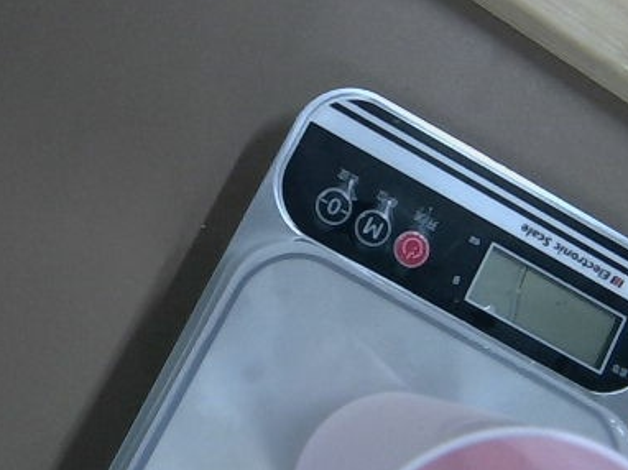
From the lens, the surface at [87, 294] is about 24.9 cm away.
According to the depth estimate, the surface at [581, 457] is 19.4 cm from the camera.
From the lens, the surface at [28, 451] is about 24.7 cm away.
